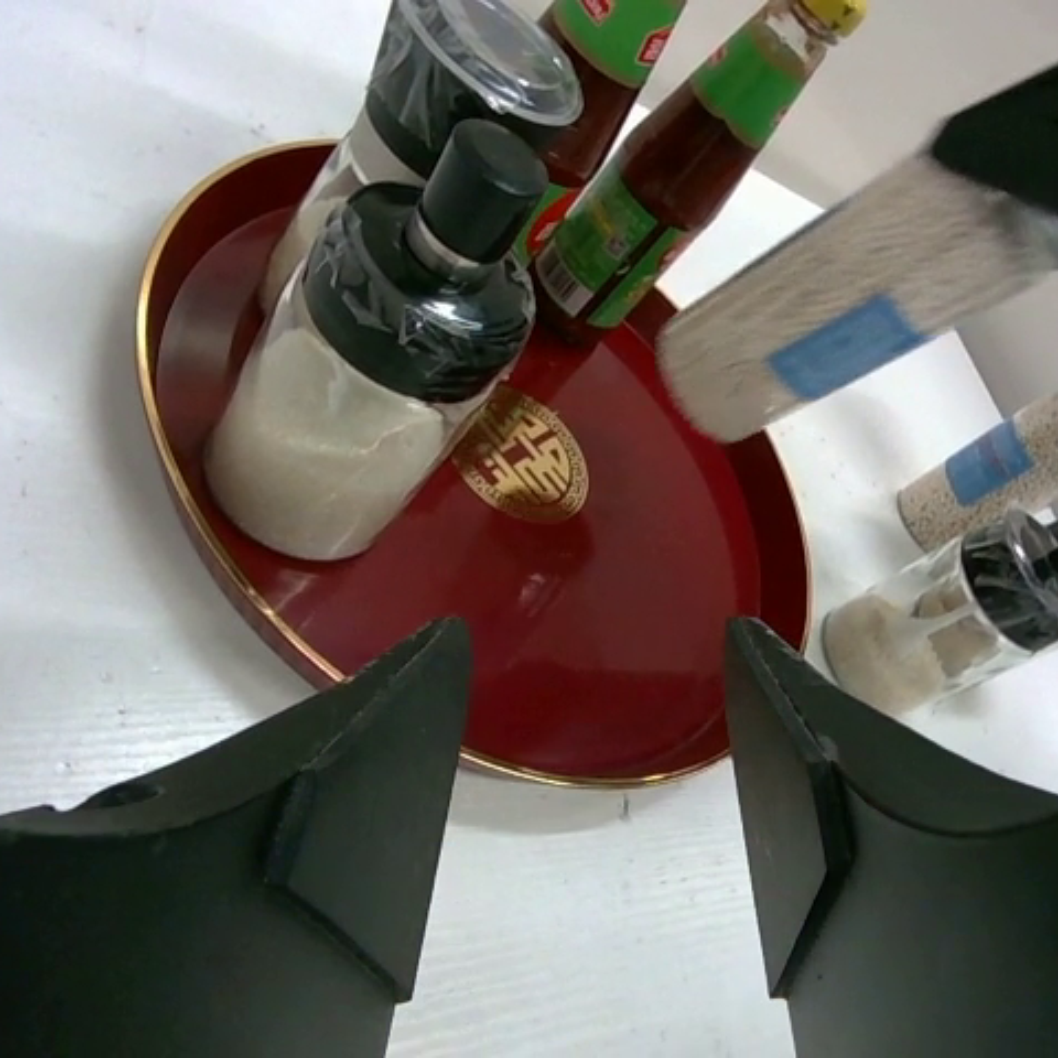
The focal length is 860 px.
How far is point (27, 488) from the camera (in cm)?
24.0
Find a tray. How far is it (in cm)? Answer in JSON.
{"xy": [596, 538], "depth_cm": 36.9}
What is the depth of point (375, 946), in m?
0.098
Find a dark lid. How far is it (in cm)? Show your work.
Position in the image: (483, 192)
Edge pixels: (448, 248), (513, 135)
Apparent size = sqrt((513 - 448)^2 + (248 - 135)^2) = 130 px
True size ≈ 3.1 cm
Distance = focal length * true size / apparent size = 860 * 3.1 / 130 = 20.5 cm
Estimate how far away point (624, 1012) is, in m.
0.271
